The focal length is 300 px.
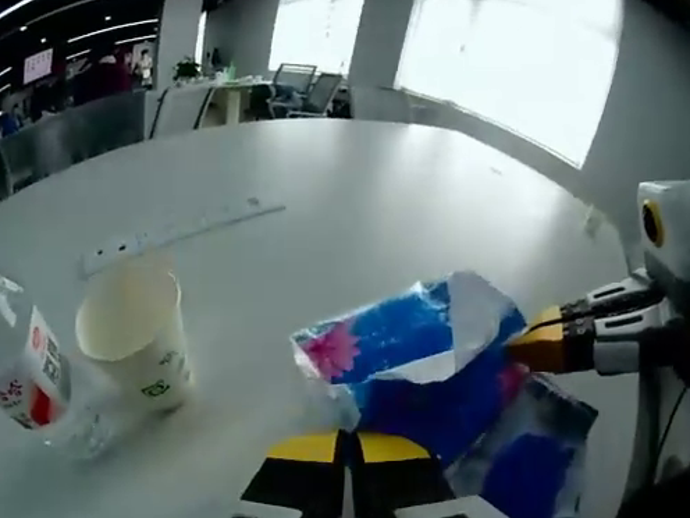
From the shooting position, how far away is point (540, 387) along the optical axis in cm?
21.0

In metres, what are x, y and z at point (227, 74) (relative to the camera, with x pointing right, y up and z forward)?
(-1.470, 2.319, 2.943)

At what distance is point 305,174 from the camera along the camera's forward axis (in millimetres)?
532

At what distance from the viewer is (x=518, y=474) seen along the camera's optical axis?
14.8 centimetres

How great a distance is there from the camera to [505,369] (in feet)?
0.511

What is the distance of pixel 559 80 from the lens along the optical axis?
1.406 m

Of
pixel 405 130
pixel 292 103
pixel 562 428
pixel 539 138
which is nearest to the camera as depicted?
pixel 562 428

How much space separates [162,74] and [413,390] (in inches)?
217.50

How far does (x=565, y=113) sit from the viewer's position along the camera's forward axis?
147.9 centimetres

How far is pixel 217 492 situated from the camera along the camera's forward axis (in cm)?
13.2

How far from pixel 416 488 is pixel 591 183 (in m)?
2.263

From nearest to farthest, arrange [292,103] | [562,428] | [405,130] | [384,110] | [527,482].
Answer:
1. [527,482]
2. [562,428]
3. [405,130]
4. [384,110]
5. [292,103]

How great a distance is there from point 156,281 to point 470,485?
248 mm

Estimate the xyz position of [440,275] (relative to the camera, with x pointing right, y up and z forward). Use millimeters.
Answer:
(115, -18, 346)

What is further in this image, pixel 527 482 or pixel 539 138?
pixel 539 138

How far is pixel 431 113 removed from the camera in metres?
2.312

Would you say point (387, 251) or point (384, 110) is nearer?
point (387, 251)

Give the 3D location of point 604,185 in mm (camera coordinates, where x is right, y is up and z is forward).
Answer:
(1740, 566, 1384)

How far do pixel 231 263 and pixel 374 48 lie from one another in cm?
309.6

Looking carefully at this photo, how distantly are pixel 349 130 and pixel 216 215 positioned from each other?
2.198 ft

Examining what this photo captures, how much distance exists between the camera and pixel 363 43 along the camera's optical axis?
254.1cm

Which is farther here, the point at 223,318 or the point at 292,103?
the point at 292,103

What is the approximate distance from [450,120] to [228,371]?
2.565 m
